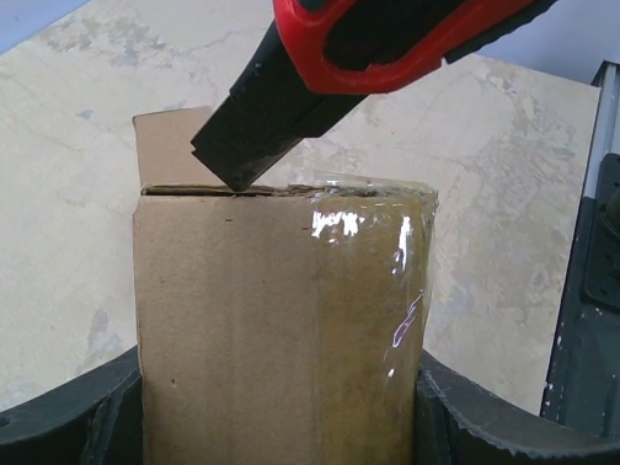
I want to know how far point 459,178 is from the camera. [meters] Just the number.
0.491
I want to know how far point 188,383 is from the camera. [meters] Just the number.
0.096
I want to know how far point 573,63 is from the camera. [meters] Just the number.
0.643
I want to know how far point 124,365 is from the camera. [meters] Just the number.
0.103
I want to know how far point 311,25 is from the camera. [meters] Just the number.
0.068
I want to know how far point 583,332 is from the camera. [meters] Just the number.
0.375
